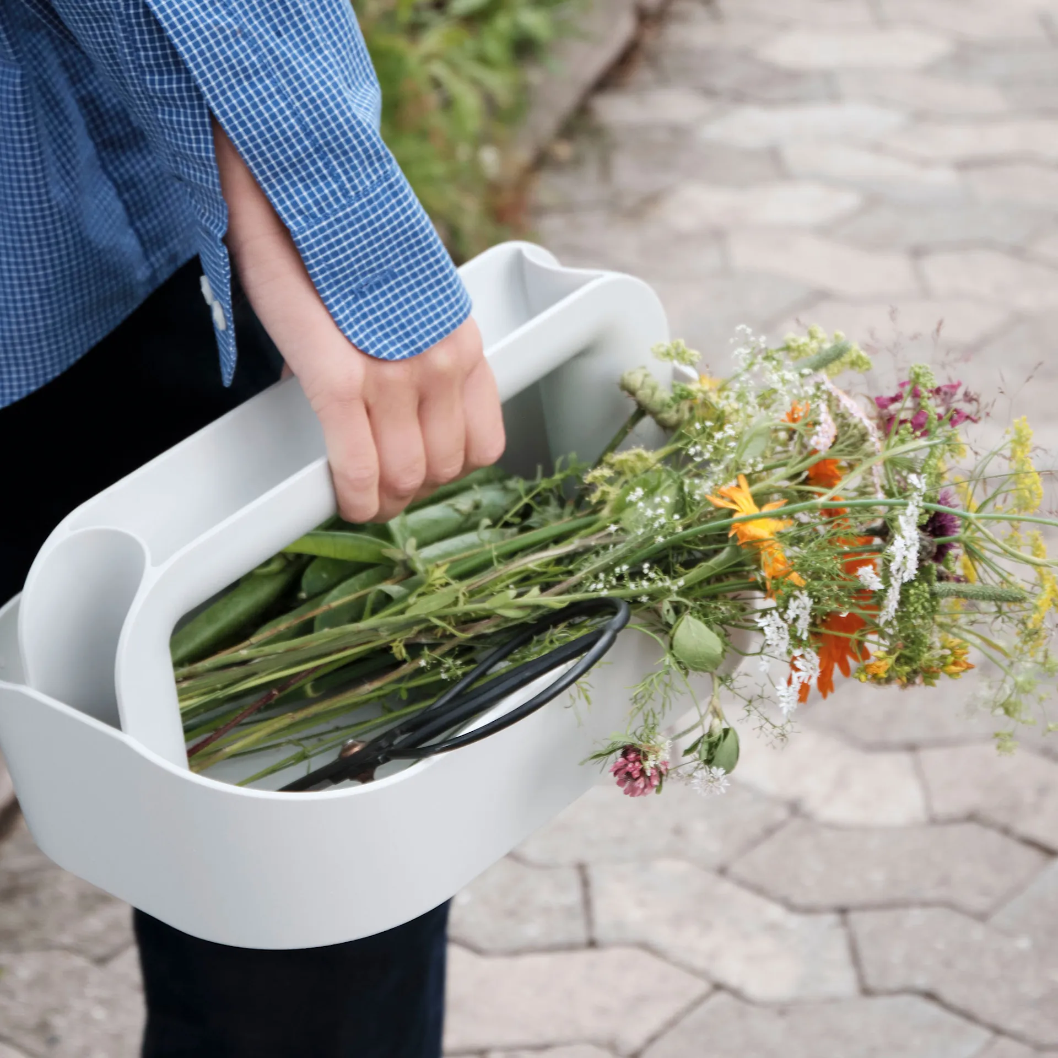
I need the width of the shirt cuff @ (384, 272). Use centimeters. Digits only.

7

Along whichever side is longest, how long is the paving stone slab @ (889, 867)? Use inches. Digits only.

10

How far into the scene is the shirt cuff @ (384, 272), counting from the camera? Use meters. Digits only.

0.85

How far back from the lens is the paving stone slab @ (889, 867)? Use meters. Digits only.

1.59

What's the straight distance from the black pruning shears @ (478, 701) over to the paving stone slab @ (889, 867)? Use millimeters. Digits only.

817

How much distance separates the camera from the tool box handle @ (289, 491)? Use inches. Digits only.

33

